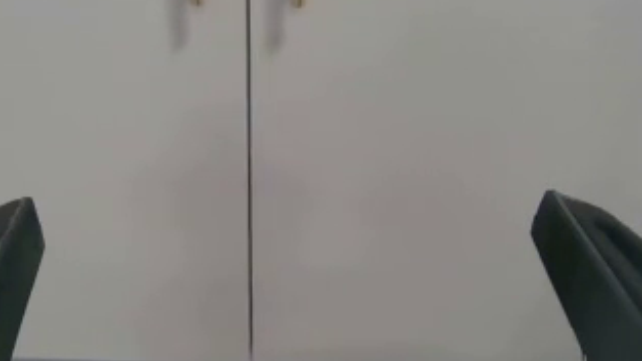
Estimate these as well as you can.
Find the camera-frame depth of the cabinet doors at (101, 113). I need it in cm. 62.1 cm.
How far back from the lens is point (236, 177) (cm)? 67.3 cm.
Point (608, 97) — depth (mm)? 649 mm.
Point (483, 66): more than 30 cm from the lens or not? Yep.
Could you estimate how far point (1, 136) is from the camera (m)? 0.623 m.
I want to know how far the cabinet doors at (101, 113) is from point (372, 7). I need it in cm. 26.7 cm.
